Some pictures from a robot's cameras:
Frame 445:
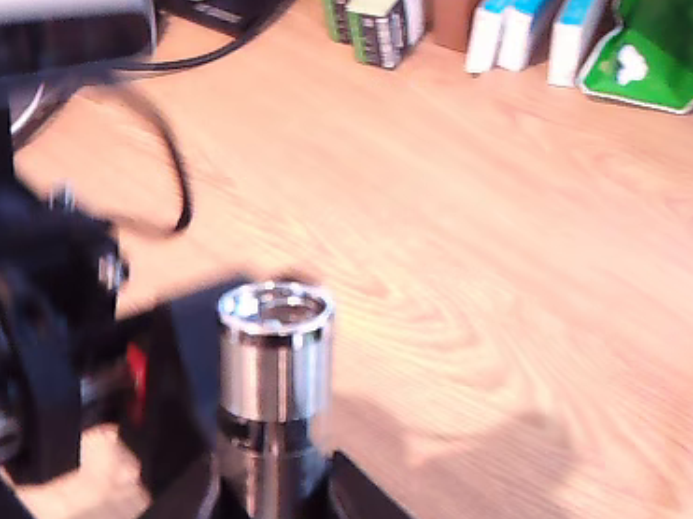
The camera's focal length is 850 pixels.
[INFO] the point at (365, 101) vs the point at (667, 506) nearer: point at (667, 506)
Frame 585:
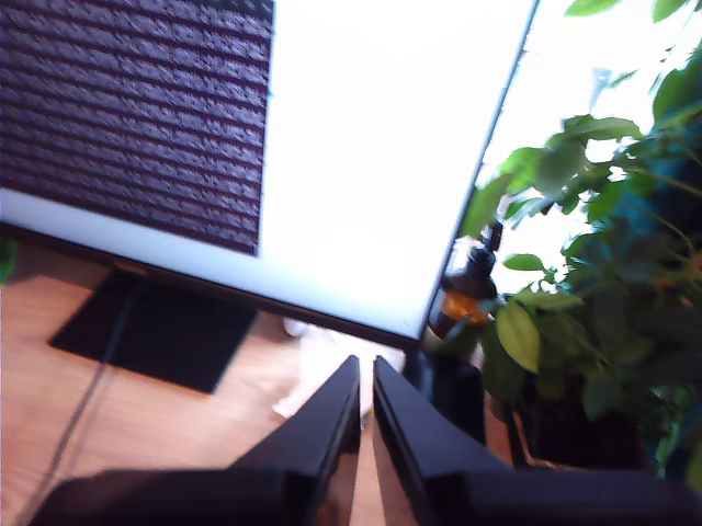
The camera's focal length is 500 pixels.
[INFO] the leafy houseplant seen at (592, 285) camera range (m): 0.384
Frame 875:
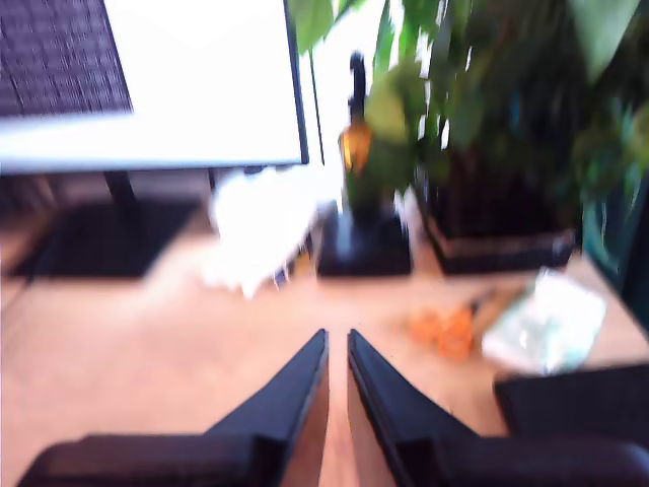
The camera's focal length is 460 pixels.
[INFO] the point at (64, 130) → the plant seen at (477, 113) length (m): 0.375
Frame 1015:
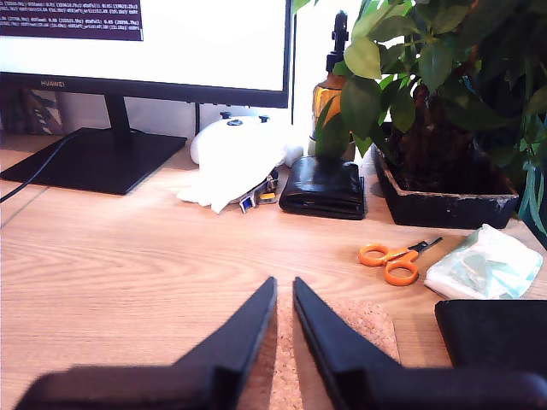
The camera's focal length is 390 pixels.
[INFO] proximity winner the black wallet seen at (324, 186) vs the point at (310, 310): point at (310, 310)
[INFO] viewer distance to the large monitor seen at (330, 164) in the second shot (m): 0.365
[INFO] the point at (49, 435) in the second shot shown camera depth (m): 0.455
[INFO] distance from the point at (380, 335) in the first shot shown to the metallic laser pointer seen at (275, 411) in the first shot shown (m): 0.395
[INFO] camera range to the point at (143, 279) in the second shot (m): 0.605
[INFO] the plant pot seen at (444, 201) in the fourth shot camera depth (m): 0.393
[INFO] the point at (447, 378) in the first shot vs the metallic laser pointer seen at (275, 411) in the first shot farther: point at (447, 378) in the first shot
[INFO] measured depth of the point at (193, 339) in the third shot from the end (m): 0.551
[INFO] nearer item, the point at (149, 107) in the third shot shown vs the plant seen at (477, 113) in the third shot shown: plant seen at (477, 113) in the third shot shown
